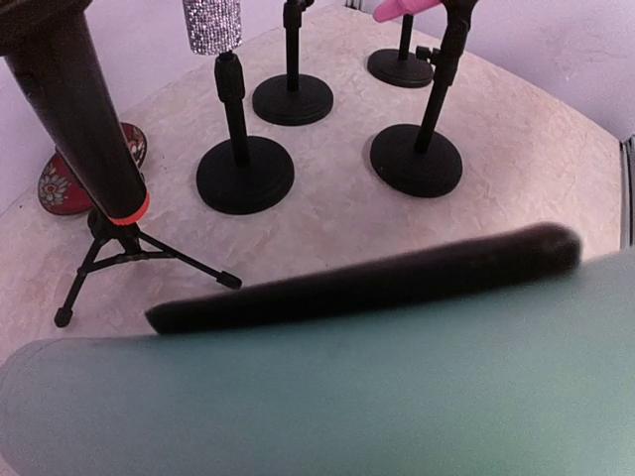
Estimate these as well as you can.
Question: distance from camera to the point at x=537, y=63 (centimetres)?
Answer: 58.9

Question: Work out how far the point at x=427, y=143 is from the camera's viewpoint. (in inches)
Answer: 15.0

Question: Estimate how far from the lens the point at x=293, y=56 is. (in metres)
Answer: 0.403

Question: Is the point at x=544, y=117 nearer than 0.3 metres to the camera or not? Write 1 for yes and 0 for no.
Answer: 0

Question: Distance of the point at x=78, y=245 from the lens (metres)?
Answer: 0.326

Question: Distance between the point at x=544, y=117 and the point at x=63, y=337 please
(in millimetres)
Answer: 753

